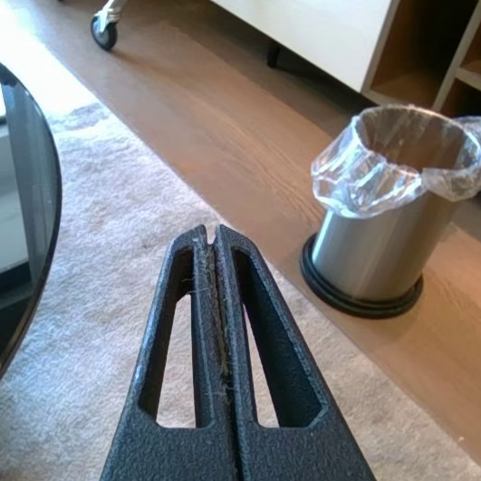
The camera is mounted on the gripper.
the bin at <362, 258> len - 14in.
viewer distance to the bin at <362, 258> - 39in.
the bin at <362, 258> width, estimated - 9in.
